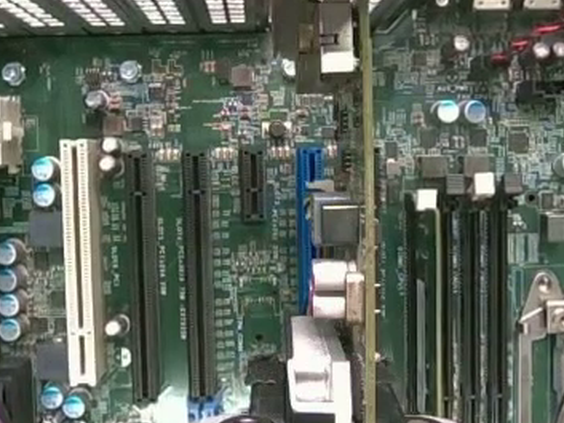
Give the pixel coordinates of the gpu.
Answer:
(366,276)

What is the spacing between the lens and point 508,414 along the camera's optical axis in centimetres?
23.9

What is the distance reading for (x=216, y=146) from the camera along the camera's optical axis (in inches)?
9.05

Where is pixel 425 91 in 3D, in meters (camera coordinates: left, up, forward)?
(-0.053, 0.044, 0.231)

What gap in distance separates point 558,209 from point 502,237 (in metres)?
0.026

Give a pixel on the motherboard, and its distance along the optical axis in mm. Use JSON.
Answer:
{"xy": [205, 85], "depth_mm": 228}

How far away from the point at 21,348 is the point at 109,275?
4.2cm

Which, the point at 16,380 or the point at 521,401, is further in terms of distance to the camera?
the point at 521,401

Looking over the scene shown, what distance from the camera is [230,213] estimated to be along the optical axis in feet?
0.758

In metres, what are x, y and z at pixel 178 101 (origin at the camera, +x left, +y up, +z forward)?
(0.038, 0.040, 0.228)

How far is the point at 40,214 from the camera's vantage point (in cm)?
22.4

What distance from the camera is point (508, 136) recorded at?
9.17 inches

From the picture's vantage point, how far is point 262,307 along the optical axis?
0.234 meters

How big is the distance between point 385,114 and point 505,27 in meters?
0.055

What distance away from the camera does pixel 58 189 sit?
0.224 meters

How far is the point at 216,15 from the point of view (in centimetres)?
20.2

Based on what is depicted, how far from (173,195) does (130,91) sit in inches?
1.60
